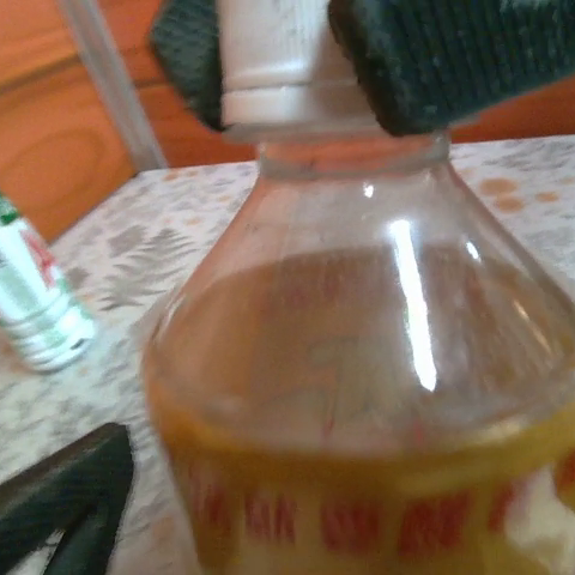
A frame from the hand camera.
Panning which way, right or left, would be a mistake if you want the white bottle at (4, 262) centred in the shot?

right

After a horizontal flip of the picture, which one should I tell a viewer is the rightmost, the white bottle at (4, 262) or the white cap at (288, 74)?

the white bottle

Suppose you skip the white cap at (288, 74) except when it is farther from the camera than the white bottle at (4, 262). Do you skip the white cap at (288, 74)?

yes

